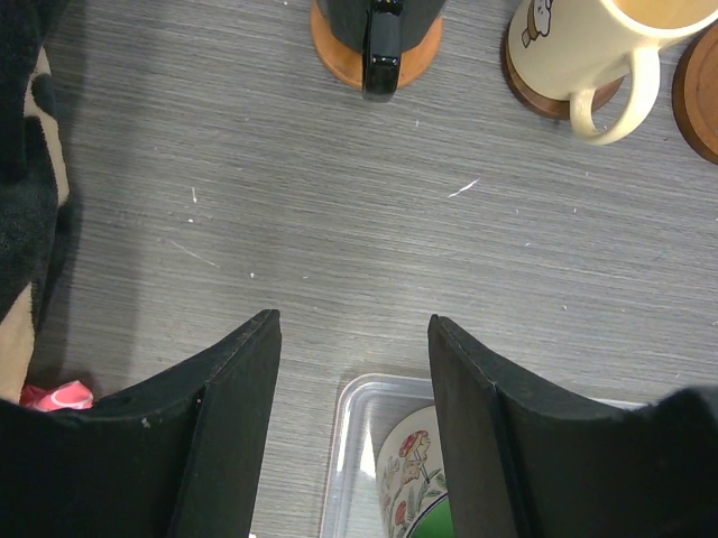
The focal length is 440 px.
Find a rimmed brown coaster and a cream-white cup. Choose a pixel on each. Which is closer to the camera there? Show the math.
Rimmed brown coaster: pixel (697, 72), depth ~ 30.5 cm
Cream-white cup: pixel (572, 47), depth ~ 24.2 cm
Comparison: 24.2 < 30.5
Answer: cream-white cup
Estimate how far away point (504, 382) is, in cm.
8.8
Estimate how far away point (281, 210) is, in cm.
30.4
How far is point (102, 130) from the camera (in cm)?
29.5
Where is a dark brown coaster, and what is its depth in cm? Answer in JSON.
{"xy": [554, 109], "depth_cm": 30.2}
